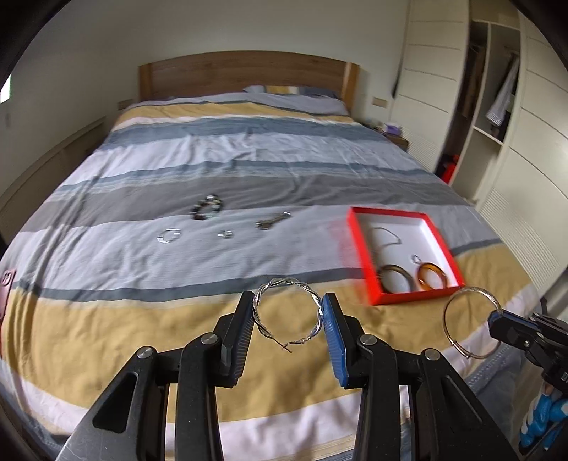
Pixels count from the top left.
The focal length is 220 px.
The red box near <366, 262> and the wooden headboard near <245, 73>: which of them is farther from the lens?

wooden headboard

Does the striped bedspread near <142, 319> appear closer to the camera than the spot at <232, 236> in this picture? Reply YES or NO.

YES

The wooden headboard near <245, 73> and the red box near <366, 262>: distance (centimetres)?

174.4

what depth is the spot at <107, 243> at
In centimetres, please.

33.3

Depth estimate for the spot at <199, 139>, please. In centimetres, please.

78.2

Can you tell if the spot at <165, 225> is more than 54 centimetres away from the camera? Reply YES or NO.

NO

